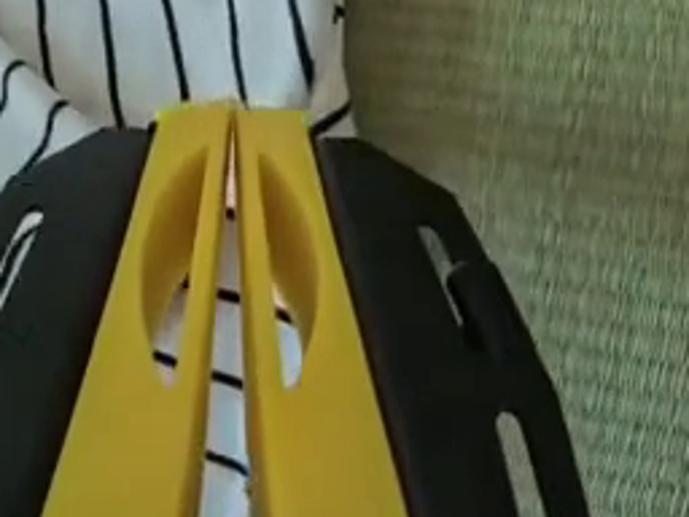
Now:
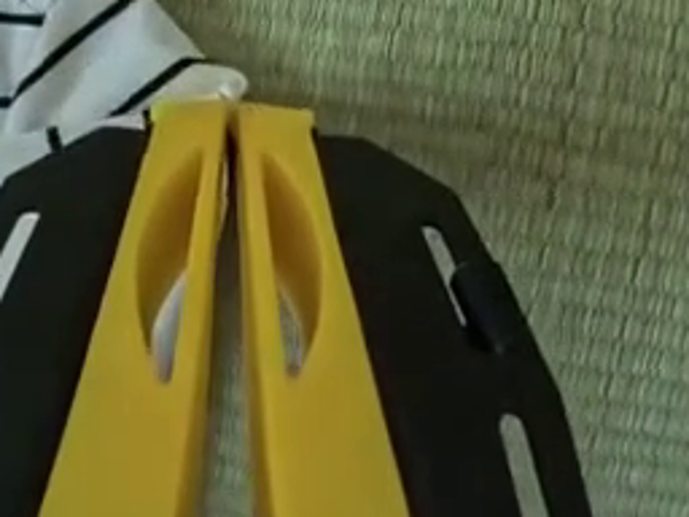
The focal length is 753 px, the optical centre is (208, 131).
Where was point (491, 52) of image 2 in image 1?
out of view
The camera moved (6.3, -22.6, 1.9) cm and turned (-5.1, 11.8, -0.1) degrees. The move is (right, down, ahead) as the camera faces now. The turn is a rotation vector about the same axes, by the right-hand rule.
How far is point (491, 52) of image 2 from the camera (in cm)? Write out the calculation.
In image 1: out of view, so can't triangulate
Estimated depth ~ 18.9 cm
